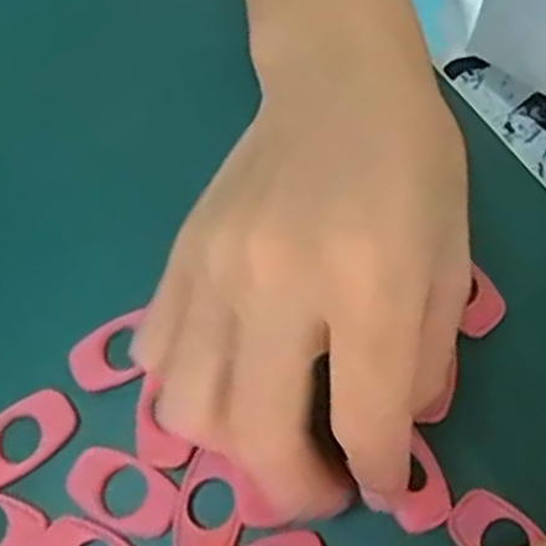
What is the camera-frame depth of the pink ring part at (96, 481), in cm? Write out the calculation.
Edge pixels: (71, 468), (172, 519)
Actual size parallel to the image plane ≈ 3.2 cm
Size in pixels = sqrt((172 - 71)^2 + (519 - 468)^2) = 113 px
Focal length ≈ 840 px
Depth = focal length * actual size / size in pixels = 840 * 3.2 / 113 = 23.8 cm
